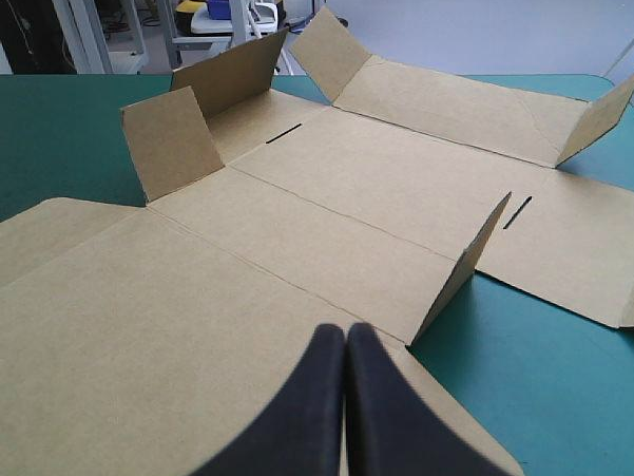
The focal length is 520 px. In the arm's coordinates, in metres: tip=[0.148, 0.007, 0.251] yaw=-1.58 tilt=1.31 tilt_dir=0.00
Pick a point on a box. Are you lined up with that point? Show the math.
Box: at (368, 195)
Where the gripper would land if it went straight down: below the picture
Offset right in the picture: about 0.027 m
Offset up in the picture: about 0.330 m
Picture right, in the arm's axes = (cos(yaw), sin(yaw)) = (cos(-1.58), sin(-1.58)) = (-0.009, -1.000)
Picture up, in the arm's axes = (-sin(yaw), cos(yaw)) = (1.000, -0.009)
Move = offset right * picture right + offset up * picture up = 0.027 * (-0.009, -1.000) + 0.330 * (1.000, -0.009) = (0.330, -0.030) m
New position = tip + move = (0.148, 0.007) + (0.330, -0.030) = (0.478, -0.023) m
Distance to move = sqrt(0.330^2 + (-0.030)^2) = 0.331 m
Lined up (within 0.02 m)? 0.331 >= 0.02, so no
